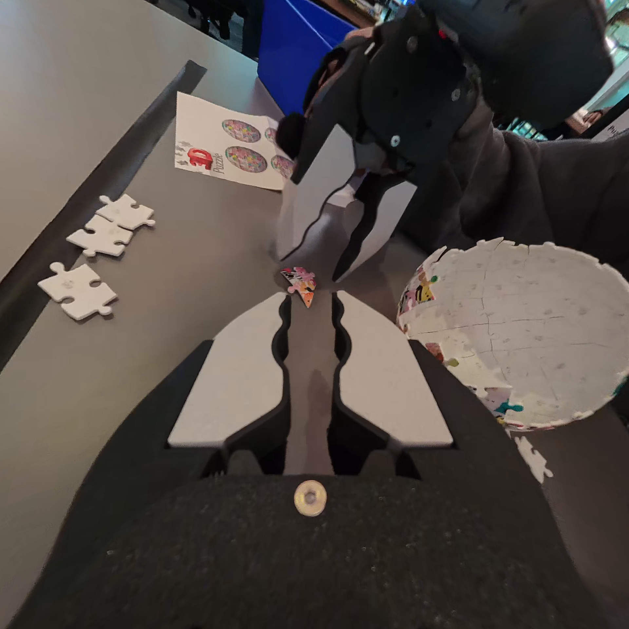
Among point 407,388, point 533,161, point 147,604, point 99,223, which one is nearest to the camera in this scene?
point 147,604

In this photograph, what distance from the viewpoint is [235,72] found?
1.323 ft

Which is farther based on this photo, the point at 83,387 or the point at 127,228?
the point at 127,228

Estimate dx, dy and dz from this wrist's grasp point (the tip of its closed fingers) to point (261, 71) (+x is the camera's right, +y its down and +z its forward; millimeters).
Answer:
(-82, -374, 274)

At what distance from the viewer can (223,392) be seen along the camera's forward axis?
0.244 ft

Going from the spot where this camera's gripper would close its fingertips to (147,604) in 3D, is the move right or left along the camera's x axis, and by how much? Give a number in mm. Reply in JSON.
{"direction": "left", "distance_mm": 23}

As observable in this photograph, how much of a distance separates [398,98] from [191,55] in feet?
1.30

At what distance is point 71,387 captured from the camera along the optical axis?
5.09 inches

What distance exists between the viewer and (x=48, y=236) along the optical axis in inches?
6.38

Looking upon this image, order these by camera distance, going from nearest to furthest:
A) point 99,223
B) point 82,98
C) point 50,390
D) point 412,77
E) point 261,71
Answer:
point 50,390, point 412,77, point 99,223, point 82,98, point 261,71

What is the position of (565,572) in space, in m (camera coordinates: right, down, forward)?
(0.042, 0.043, 0.044)

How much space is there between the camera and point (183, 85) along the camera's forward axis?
0.32 meters

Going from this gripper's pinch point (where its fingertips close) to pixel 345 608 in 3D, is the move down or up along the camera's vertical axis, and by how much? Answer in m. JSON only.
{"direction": "down", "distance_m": 0.051}

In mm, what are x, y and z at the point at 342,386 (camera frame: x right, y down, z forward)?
(8, 21, 76)

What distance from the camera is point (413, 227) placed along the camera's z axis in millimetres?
333

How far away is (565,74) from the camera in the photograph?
8.9 cm

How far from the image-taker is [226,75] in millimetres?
386

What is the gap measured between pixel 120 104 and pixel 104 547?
13.95 inches

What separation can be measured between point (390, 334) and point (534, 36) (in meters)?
0.10

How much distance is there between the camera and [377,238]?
20.4cm

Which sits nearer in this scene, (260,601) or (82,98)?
(260,601)

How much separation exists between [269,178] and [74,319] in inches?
8.92

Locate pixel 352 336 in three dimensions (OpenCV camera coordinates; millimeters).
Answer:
(14, 8, 95)

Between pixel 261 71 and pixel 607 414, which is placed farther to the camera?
pixel 261 71

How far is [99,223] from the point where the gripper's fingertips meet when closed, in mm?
156

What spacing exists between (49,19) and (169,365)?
0.41 meters

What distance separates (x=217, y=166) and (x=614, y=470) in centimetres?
51.0
